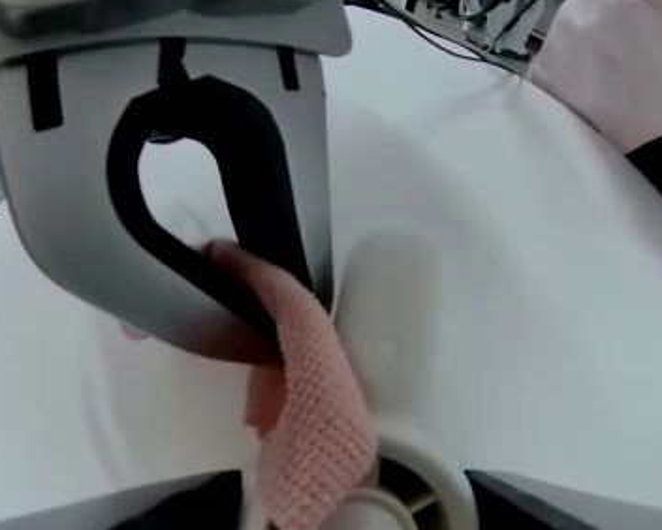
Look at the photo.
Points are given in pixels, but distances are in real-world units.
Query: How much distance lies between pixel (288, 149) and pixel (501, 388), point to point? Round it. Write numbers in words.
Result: Twelve centimetres
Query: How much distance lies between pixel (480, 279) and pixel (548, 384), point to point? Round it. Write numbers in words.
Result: Six centimetres
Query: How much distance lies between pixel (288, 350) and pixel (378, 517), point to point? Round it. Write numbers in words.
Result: Five centimetres
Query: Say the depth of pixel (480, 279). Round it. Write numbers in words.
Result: Thirteen centimetres
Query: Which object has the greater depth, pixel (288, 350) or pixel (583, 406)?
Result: Pixel (583, 406)
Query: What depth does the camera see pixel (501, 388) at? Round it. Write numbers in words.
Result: Ten centimetres
